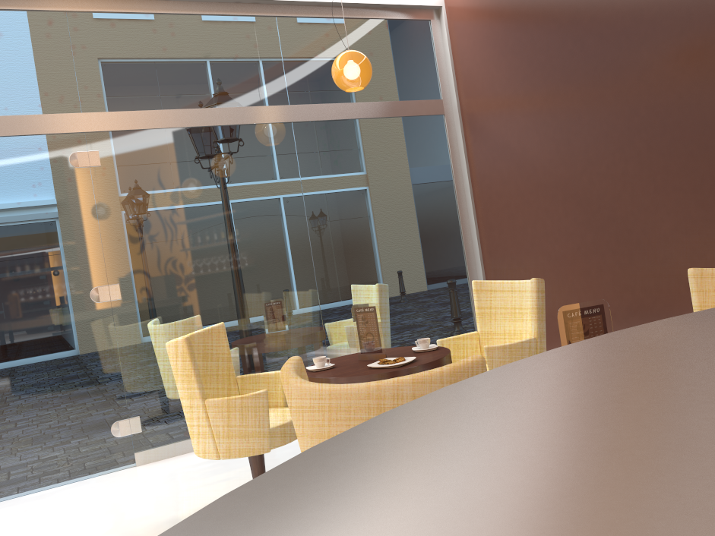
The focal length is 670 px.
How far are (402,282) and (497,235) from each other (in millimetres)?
961

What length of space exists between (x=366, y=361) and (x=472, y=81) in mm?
3243

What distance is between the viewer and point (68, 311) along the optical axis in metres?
4.86

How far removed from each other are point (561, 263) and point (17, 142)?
4187 mm

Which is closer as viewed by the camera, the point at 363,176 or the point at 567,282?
the point at 567,282

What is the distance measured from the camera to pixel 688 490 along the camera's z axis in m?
0.47

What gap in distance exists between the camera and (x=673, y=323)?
1.17m

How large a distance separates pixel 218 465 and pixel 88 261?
1750mm

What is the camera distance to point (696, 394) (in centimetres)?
71

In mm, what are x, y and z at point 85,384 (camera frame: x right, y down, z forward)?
(-1965, 842, 4885)

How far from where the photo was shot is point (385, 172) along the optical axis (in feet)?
19.8

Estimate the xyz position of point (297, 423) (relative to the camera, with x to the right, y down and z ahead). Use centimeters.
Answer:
(-17, 43, 187)

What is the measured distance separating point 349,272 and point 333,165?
93cm

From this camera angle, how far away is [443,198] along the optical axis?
20.7 feet

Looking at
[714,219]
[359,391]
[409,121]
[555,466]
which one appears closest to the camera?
[555,466]

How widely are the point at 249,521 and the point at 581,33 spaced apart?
5.02 m

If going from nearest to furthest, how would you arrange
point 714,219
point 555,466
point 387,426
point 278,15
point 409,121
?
1. point 555,466
2. point 387,426
3. point 714,219
4. point 278,15
5. point 409,121

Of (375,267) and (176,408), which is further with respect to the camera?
(375,267)

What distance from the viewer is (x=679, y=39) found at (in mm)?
4113

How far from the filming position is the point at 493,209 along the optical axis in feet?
20.0

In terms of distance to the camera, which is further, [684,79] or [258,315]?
[258,315]

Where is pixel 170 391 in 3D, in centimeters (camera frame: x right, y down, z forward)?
(-142, 94, 514)

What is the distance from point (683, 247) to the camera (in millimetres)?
4325
